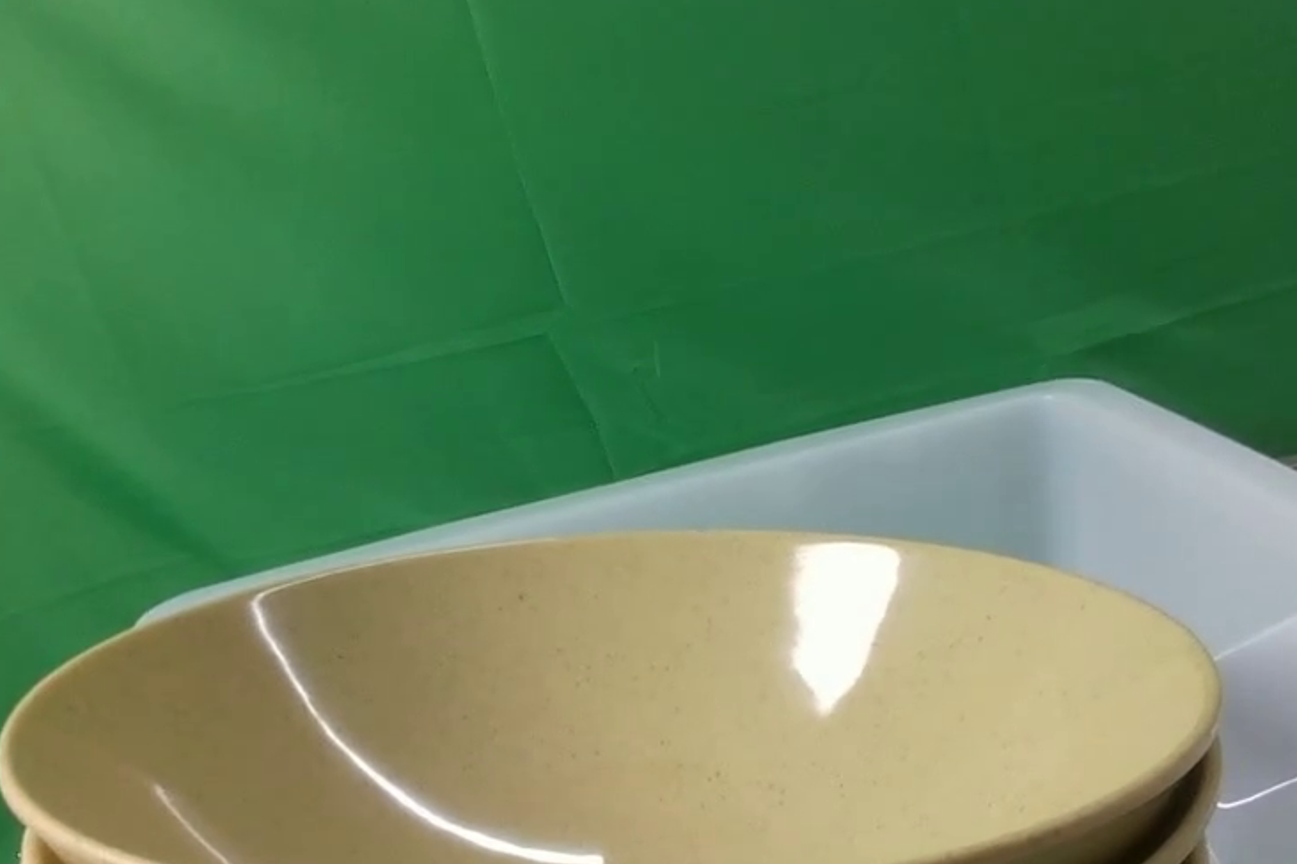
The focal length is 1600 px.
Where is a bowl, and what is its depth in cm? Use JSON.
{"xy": [634, 774], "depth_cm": 36.7}
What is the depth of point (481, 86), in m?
0.60
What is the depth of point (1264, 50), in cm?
61.1
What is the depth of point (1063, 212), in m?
0.63
